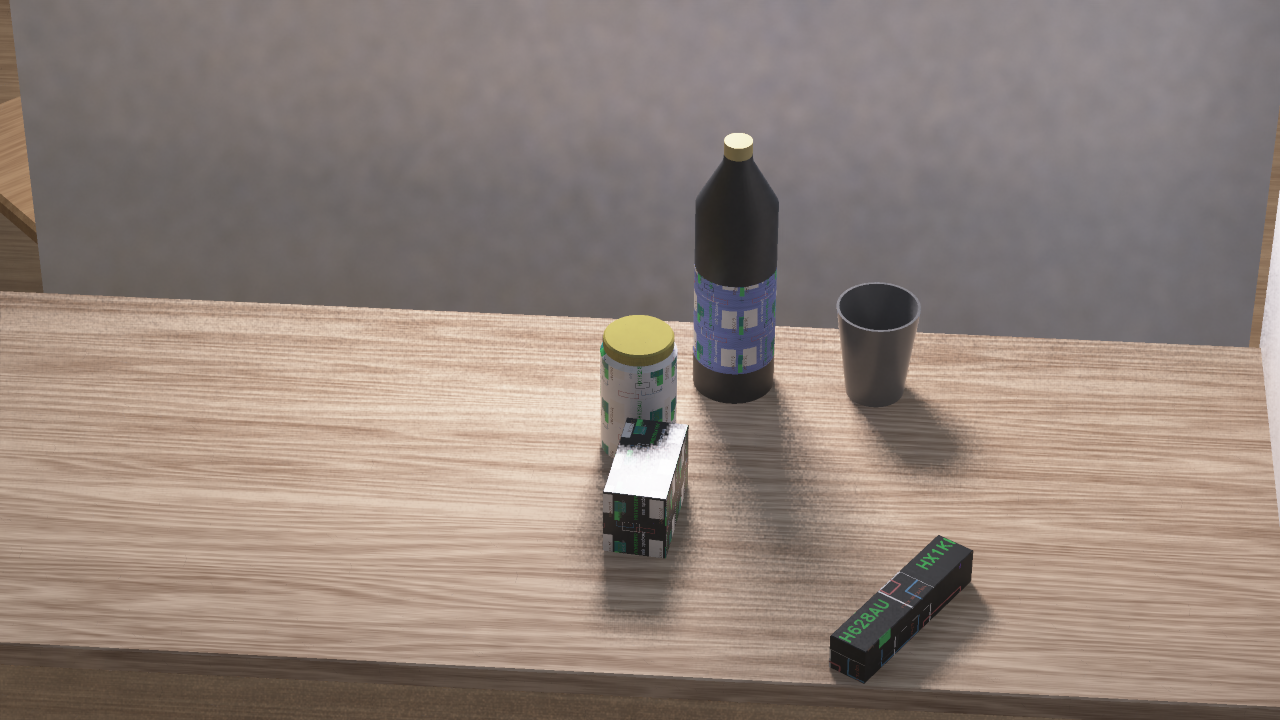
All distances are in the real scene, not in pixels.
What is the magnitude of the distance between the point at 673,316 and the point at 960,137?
1.396 ft

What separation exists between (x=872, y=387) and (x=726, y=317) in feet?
0.59

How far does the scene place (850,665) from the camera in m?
3.58

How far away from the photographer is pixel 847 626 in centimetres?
359.2

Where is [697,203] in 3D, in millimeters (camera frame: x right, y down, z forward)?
(60, -164, 3838)

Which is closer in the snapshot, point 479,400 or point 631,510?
point 631,510

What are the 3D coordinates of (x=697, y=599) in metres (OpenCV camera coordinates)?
(0.058, 0.242, 3.689)

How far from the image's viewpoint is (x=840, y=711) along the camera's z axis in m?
4.55

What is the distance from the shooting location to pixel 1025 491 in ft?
12.56

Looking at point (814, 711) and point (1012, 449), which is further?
point (814, 711)

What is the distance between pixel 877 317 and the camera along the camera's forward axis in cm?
395.7

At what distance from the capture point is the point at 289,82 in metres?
4.21

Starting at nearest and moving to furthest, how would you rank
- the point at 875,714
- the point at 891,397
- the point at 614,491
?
the point at 614,491 < the point at 891,397 < the point at 875,714

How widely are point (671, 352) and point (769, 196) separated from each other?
0.639 feet

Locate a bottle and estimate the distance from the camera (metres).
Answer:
(735, 279), 3.849 metres

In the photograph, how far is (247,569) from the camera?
3.72m

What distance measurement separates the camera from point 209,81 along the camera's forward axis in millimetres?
4215

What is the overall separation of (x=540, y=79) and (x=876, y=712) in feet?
3.08
